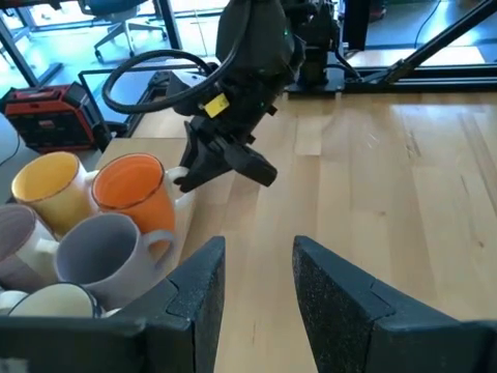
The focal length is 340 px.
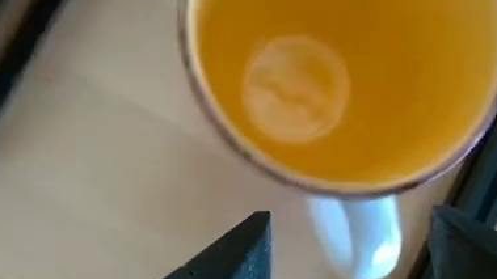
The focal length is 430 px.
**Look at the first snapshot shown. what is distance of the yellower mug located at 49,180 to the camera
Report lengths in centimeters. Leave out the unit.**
41.5

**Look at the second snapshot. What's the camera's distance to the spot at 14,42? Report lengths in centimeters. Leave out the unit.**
20.3

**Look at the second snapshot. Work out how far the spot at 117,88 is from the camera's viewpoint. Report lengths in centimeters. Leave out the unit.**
20.5

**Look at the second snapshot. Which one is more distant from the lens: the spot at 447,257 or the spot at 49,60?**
spot at 49,60

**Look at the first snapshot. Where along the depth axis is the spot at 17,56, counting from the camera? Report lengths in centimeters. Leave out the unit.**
254.6

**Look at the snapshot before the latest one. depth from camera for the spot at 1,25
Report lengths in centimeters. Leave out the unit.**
233.5

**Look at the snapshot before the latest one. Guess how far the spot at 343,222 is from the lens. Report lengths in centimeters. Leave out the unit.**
49.2

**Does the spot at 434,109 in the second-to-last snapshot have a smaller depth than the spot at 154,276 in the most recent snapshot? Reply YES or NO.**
NO

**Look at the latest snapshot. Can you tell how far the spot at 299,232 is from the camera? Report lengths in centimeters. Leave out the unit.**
20.4

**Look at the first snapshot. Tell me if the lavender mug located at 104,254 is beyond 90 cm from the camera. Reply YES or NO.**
NO

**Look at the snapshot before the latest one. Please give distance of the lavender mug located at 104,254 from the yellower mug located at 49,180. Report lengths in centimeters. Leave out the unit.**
13.7

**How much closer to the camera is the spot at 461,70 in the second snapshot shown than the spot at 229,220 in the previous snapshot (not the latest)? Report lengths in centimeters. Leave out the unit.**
39.3

